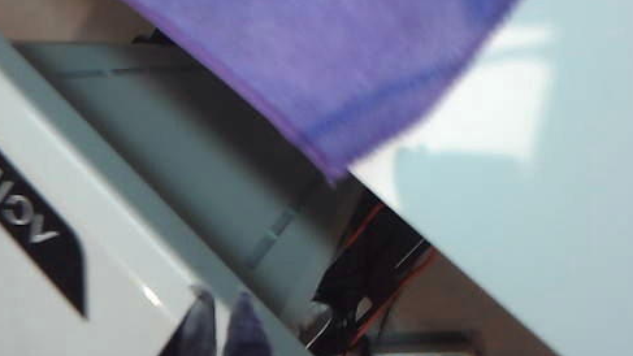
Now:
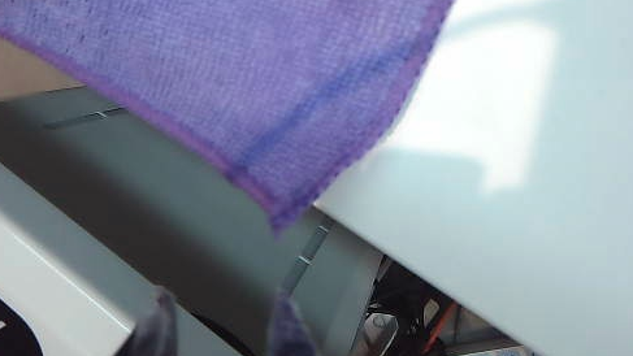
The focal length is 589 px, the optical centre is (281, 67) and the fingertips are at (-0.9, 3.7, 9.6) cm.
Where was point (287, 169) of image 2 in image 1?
[338, 138]
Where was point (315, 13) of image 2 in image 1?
[383, 28]
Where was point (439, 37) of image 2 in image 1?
[471, 62]
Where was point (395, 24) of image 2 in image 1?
[442, 47]
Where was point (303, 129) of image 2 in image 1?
[354, 111]
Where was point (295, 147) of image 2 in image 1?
[346, 123]
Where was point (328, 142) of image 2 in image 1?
[373, 124]
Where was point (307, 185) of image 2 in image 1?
[351, 152]
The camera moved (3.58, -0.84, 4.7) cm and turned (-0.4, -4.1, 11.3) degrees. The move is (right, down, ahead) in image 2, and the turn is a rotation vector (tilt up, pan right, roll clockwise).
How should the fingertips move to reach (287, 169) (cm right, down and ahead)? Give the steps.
Same point in image 1: (338, 138)
Lens distortion: small
Without the rotation = (338, 138) rotated by (0.4, 4.1, -11.3) degrees = (393, 118)
Parallax in x = 393 - 287 = 106 px
Pixels from centre = 393 - 281 = 112 px
Depth = (focal length · move right - pixels from centre · move ahead) / parallax = (589 · 3.58 - 112 · 4.7) / 106 = (2108.62 - 526.4) / 106 = 1582.22 / 106 = 14.9 cm
Right of the camera = (x - centre x) · depth / focal length = (287 - 281) · 14.9 / 589 = 0.2 cm
Down from the camera = (y - centre y) · depth / focal length = (169 - 67) · 14.9 / 589 = 2.6 cm
Offset = (right, down, depth) - fingertips = (0.2, 2.6, 14.9) - (-0.9, 3.7, 9.6) = (1.1, -1.1, 5.3) cm
Between the fingers? no
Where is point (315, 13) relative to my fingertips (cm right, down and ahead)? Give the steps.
Same point in image 1: (383, 28)
Lens distortion: small
Without the rotation = (383, 28) rotated by (0.4, 4.1, -11.3) degrees = (417, 0)
Parallax in x = 417 - 315 = 102 px
Pixels from centre = 417 - 281 = 136 px
Depth = (focal length · move right - pixels from centre · move ahead) / parallax = (589 · 3.58 - 136 · 4.7) / 102 = (2108.62 - 639.2) / 102 = 1469.42 / 102 = 14.4 cm
Right of the camera = (x - centre x) · depth / focal length = (315 - 281) · 14.4 / 589 = 0.8 cm
Down from the camera = (y - centre y) · depth / focal length = (13 - 67) · 14.4 / 589 = -1.3 cm
Offset = (right, down, depth) - fingertips = (0.8, -1.3, 14.4) - (-0.9, 3.7, 9.6) = (1.7, -5.0, 4.8) cm
Between the fingers? no
